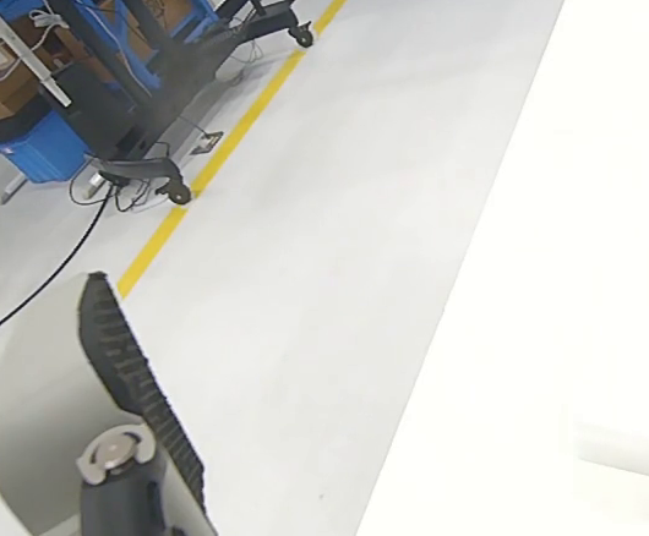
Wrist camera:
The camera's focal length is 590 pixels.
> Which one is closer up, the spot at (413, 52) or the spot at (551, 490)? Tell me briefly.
Closer: the spot at (551, 490)
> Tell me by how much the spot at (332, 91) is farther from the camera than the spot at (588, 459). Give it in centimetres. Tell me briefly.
By about 195 centimetres.
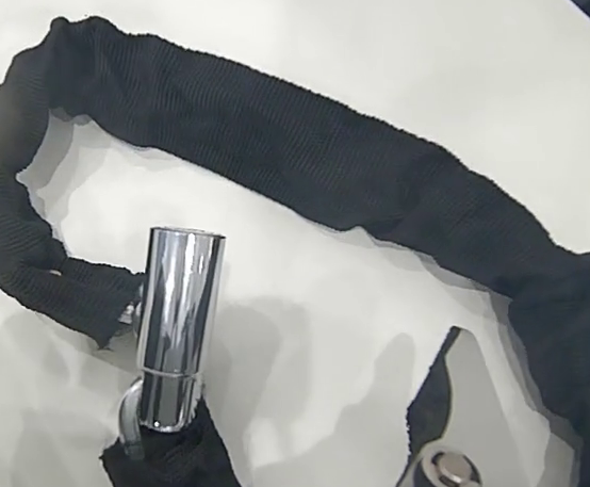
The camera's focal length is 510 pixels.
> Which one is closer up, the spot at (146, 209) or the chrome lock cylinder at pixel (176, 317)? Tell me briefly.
Closer: the chrome lock cylinder at pixel (176, 317)
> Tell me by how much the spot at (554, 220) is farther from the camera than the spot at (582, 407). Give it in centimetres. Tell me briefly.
By about 4 centimetres.
